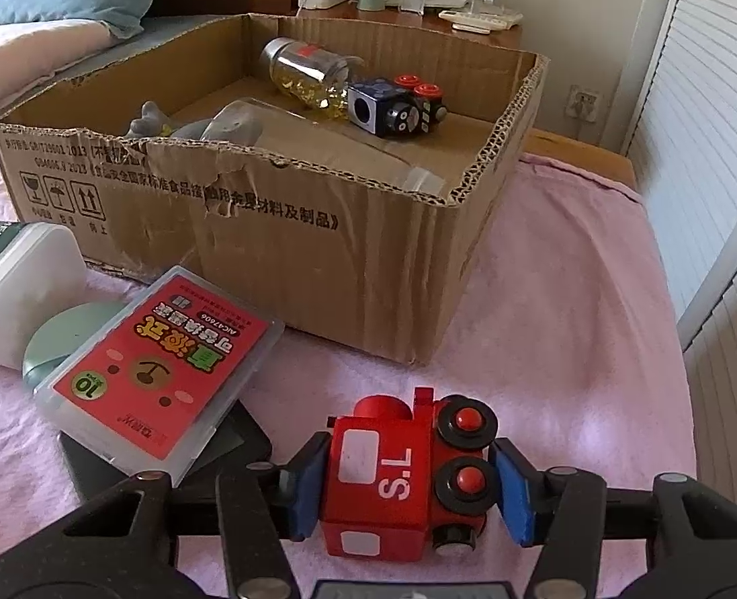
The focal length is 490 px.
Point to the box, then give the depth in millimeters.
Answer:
(269, 218), 163 millimeters

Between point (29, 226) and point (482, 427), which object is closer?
point (482, 427)

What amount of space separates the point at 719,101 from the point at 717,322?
0.39 meters

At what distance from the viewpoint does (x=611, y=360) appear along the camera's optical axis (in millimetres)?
192

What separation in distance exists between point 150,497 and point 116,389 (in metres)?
0.07

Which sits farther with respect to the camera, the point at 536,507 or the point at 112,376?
the point at 112,376

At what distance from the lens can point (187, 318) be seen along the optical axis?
0.17 metres

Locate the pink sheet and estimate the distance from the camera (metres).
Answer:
(564,339), 0.206 metres

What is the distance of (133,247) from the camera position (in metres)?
0.20

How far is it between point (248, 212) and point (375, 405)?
0.257 ft

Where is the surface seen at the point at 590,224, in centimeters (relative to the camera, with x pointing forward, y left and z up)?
(27.3, -13.0, 4.6)

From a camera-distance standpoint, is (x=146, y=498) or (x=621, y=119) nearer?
(x=146, y=498)

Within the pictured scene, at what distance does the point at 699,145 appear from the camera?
0.65 m

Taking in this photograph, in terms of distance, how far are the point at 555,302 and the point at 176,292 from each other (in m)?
0.17

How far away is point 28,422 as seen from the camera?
16.2 centimetres

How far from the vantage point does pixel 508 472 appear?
0.11m

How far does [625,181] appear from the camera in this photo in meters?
0.33

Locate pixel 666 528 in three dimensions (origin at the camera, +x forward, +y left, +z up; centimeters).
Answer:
(6.4, -4.8, -3.7)

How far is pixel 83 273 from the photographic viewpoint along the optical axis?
0.21 meters
